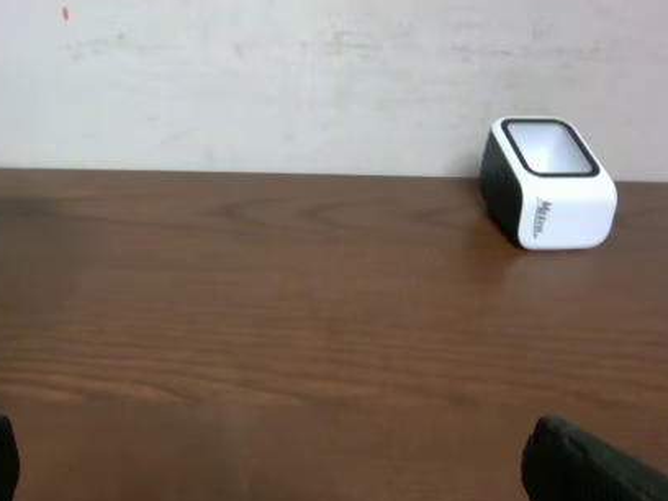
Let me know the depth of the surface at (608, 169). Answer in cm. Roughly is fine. 65 centimetres
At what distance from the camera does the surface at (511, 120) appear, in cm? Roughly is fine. 53 centimetres
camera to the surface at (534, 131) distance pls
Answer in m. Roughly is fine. 0.52 metres
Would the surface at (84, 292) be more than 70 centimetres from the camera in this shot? no
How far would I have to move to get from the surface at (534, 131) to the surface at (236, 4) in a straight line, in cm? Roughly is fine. 31 centimetres
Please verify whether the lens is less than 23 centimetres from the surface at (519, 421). no
